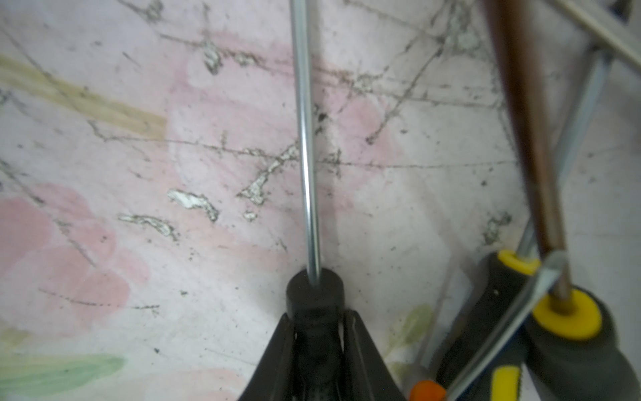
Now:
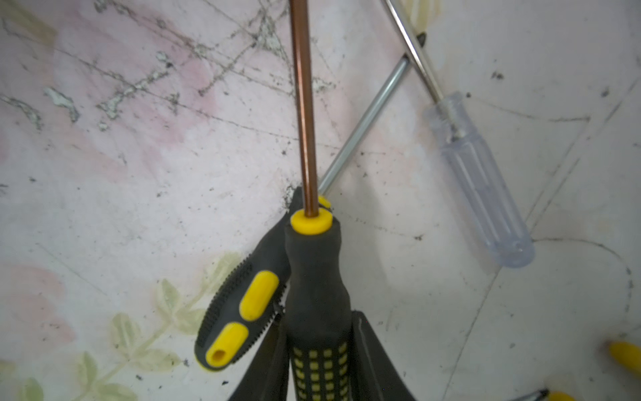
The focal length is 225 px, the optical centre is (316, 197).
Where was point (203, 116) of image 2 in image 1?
[375, 168]
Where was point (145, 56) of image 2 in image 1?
[289, 114]
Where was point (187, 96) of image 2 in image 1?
[351, 150]
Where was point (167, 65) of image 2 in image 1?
[320, 118]
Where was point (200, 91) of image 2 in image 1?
[369, 139]
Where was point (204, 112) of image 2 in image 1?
[376, 163]
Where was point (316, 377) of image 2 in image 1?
moved
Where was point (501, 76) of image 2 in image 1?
out of view
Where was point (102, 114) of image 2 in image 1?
[247, 203]
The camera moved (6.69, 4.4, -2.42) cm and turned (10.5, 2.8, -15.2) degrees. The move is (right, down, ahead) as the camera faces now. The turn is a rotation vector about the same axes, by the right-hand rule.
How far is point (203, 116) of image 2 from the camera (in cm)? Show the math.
Same point in image 1: (375, 168)
Lens distortion: small
With the camera's turn undone = (375, 168) rotated by (-10.5, -2.8, 15.2) degrees = (363, 224)
Disparity in x = 363 - 203 = 160 px
Pixels from centre = 363 - 316 = 47 px
Depth = (focal length × move right - pixels from centre × move ahead) / disparity = (225 × 6.69 - 47 × (-2.42)) / 160 = (1505.25 - (-113.74)) / 160 = 1618.99 / 160 = 10.1 cm
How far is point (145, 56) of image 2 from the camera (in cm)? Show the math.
Same point in image 1: (289, 114)
Lens distortion: small, but non-square pixels can throw off triangulation
Estimated depth ≈ 9.7 cm
